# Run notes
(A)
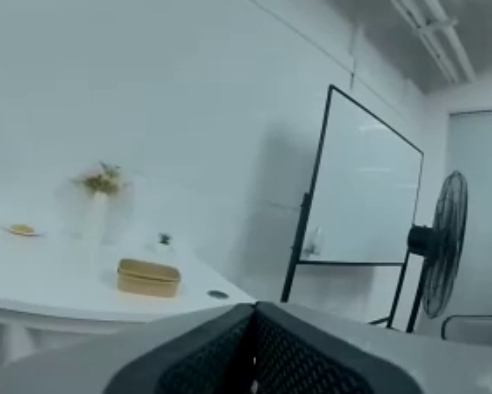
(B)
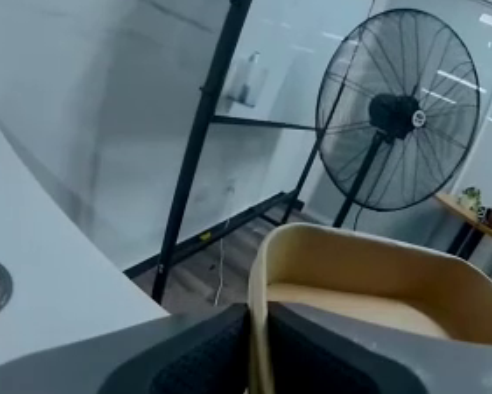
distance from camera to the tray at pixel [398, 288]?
6.5 inches
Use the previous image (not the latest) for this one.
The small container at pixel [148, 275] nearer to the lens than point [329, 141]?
Yes
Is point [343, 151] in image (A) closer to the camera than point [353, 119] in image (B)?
No
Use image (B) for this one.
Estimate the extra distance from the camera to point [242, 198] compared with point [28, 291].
65.2 inches
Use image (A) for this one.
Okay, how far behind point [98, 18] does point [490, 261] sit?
36.4 inches
